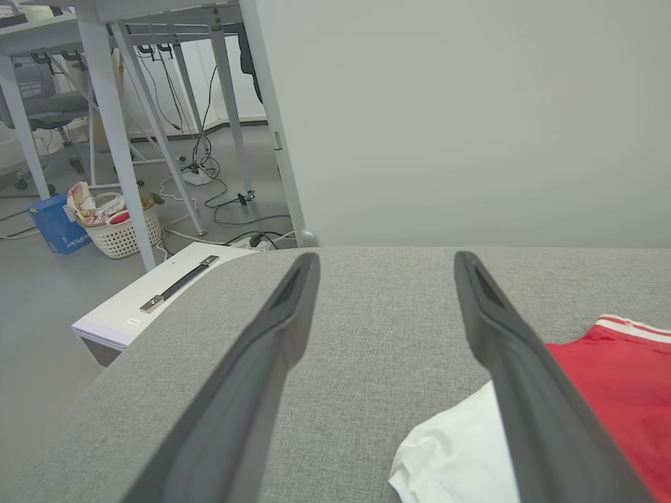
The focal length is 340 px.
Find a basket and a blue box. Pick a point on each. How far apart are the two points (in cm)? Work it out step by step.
Basket: pixel (113, 238), depth ~ 120.0 cm
Blue box: pixel (67, 238), depth ~ 128.7 cm
Gap in the image plane ~ 25.9 cm
Depth gap = 128.7 - 120.0 = 8.7 cm
Total distance = sqrt(gap in the image plane**2 + depth gap**2) = sqrt(25.9**2 + 8.7**2) = 27.3 cm
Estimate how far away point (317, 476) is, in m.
0.204
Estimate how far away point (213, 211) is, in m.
1.520
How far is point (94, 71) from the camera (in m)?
0.773
